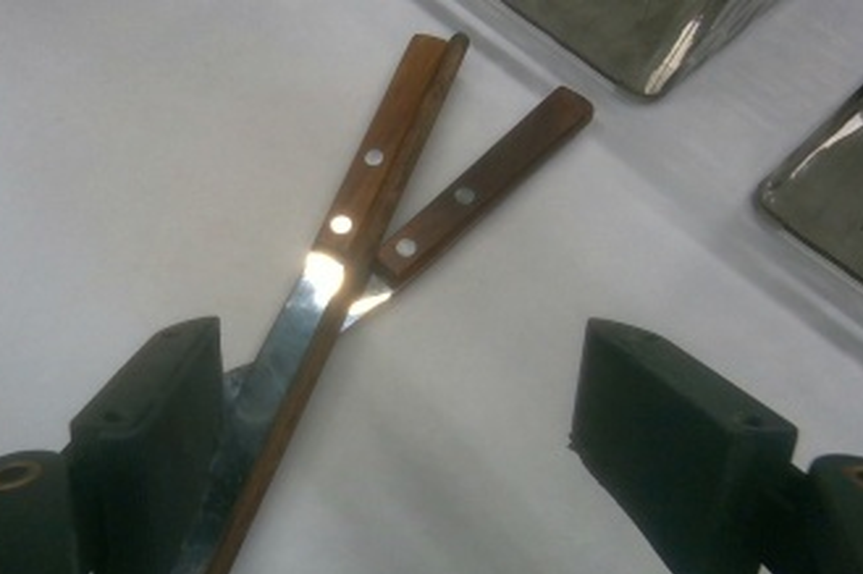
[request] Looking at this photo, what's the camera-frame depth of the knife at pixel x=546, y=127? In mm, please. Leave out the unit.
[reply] 189
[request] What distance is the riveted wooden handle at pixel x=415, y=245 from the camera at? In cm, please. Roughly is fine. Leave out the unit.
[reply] 17
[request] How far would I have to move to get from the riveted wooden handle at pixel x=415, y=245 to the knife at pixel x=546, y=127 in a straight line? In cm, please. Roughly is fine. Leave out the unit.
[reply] 6
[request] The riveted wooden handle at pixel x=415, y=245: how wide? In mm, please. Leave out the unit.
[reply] 14
